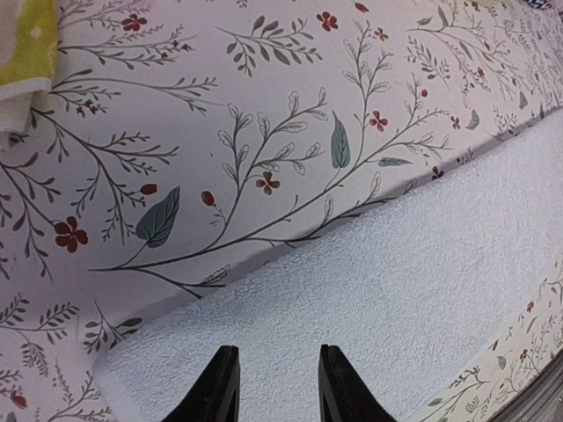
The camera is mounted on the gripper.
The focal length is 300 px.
From the camera's viewpoint, is the point at (272, 102) closer in than the point at (210, 378)? Reply YES or NO. Answer: NO
Please tell me the depth of the point at (206, 313) as seen from the camera. Answer: 14.7 centimeters
Is the point at (508, 84) more distant from the camera than 20 centimeters? Reply YES or NO. Answer: YES
Tell me the distance from the viewpoint to the point at (281, 210). Answer: 16.2 centimeters
depth from camera for the point at (132, 41) Answer: 14.1 centimeters
